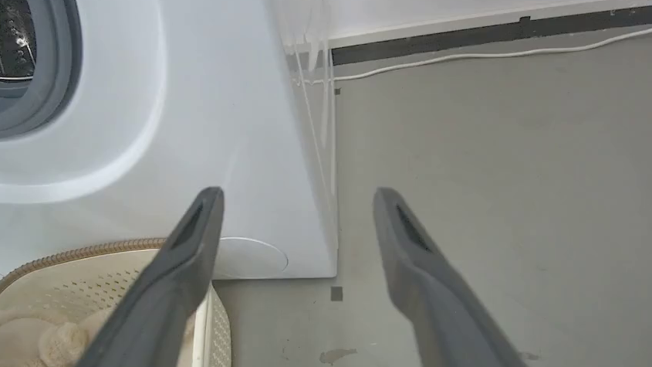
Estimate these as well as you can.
Depth check: is the surface at x=641, y=268 in front of the surface at x=381, y=160 from the camera's point of view? Write 1 for yes and 0 for no. 1
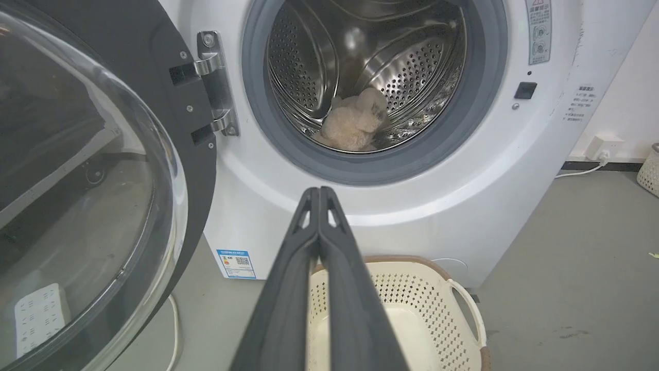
Depth check: is the surface at x=141, y=103 in front of the surface at x=123, y=213 from the camera's point of view? Write 1 for yes and 0 for no. 1
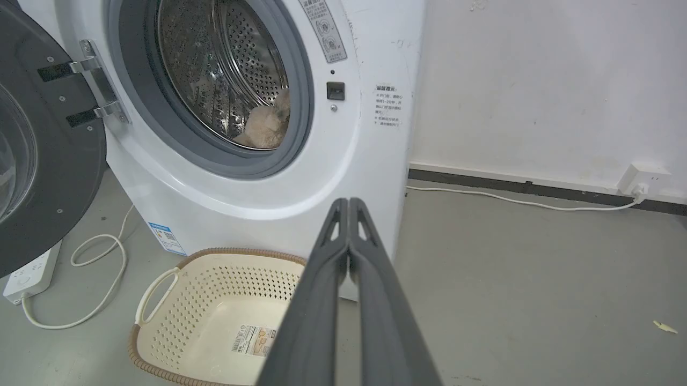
Depth check: is the surface at x=510, y=90 in front of the surface at x=363, y=53 from the camera's point of view? Write 1 for yes and 0 for no. 0
